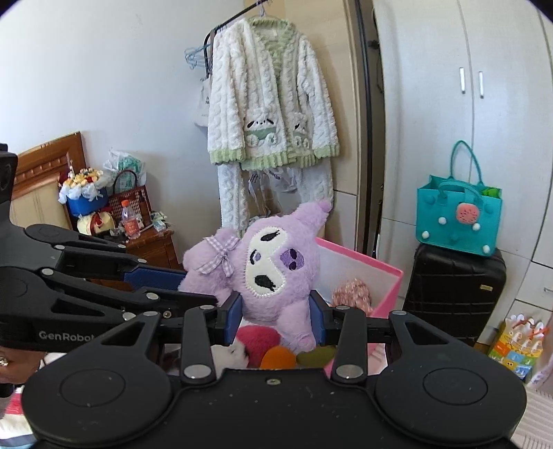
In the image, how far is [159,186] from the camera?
1.34 m

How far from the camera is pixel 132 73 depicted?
993 mm

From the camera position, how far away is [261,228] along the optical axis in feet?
0.54

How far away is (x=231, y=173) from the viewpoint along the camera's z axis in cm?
96.8

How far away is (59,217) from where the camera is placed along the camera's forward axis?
0.89 m

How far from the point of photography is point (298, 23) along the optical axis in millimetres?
942

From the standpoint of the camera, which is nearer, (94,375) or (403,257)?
(94,375)

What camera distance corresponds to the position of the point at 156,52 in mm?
1014

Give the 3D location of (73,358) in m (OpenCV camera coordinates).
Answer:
(-0.054, 0.032, 0.049)

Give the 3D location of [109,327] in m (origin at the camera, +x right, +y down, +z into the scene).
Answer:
(-0.070, 0.038, 0.090)

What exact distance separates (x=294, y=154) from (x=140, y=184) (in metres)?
0.79

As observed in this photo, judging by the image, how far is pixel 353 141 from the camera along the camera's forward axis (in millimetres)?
1084

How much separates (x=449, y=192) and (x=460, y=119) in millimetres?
298

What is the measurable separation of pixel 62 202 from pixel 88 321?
1196 millimetres

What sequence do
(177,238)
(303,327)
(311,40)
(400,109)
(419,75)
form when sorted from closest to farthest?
(303,327) < (419,75) < (400,109) < (311,40) < (177,238)

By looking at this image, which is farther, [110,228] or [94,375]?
[110,228]

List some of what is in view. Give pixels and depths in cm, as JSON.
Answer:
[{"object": "black suitcase", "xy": [453, 297], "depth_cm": 70.1}, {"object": "pink box", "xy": [363, 259], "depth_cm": 32.7}, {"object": "orange ball", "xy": [278, 357], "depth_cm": 28.3}, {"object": "cluttered nightstand", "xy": [152, 245], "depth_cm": 105.1}, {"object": "fluffy white robe", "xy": [270, 104], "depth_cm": 87.2}, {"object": "plush toy", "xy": [273, 269], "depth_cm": 14.6}]

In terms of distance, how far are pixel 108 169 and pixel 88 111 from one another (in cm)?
34.9
